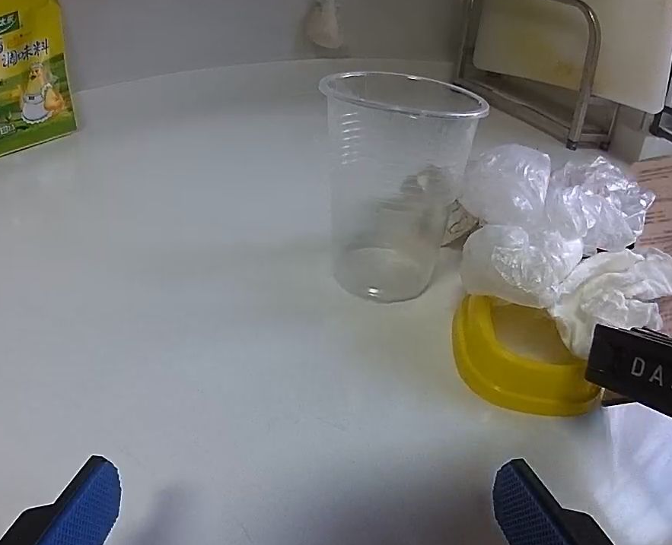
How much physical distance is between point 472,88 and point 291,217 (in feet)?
1.395

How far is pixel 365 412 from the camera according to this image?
16.7 cm

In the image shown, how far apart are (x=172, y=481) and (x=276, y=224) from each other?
0.168 metres

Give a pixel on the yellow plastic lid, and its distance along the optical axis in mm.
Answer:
[506,370], 170 mm

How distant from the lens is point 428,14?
21.40 inches

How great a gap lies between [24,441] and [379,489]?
0.436 ft

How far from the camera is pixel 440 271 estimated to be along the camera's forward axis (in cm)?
24.4

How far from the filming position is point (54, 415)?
15.1cm

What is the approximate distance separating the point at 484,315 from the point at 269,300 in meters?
0.097

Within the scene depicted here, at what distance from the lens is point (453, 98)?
196 mm

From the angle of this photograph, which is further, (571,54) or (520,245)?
(571,54)

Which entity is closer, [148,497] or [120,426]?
[148,497]

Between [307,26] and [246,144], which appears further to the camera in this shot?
[307,26]

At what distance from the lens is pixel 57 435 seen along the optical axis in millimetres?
143

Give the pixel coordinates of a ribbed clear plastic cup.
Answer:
(403,195)

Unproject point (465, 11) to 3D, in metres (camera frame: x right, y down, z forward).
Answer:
(0.176, -0.357, 0.543)

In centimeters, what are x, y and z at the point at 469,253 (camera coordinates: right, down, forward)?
(5.4, -0.8, 18.4)

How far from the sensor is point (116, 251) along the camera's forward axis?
24.3cm

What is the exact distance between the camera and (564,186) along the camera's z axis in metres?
0.192
